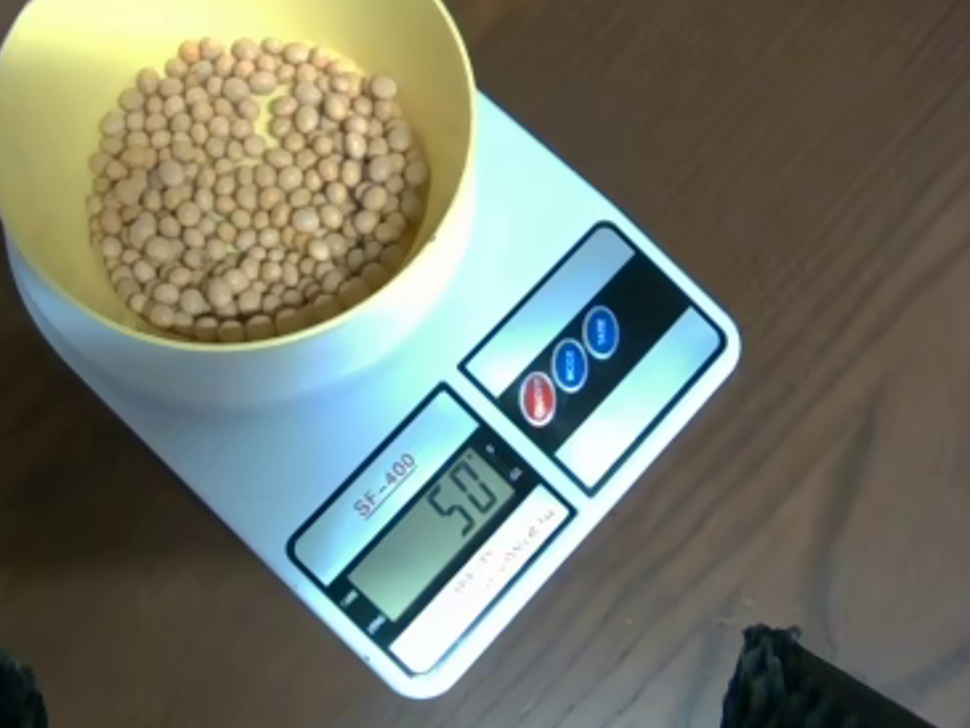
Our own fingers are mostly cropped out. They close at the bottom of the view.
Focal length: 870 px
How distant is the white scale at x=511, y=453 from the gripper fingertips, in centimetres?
16.6
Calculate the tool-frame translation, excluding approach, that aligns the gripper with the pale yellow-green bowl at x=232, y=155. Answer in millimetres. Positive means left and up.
[44, 24]
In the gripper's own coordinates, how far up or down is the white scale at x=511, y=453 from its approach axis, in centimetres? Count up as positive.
-5.7
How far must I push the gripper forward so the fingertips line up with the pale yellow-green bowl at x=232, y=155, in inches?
7.1
